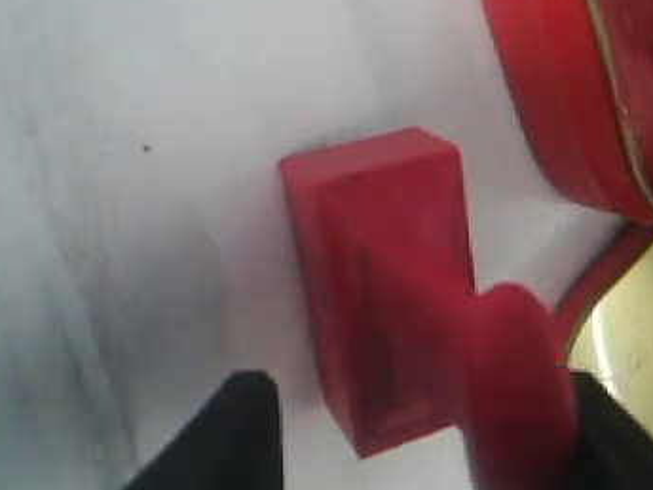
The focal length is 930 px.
If I'm looking through this camera, how far away is the surface at (x=393, y=171)? Give it in meters.

0.125

Need to know the nearer one: the surface at (x=73, y=445) or the surface at (x=488, y=188).

surface at (x=73, y=445)

Does the surface at (x=164, y=325) appear closer to the camera than the surface at (x=517, y=395) in this picture? (yes/no)

no

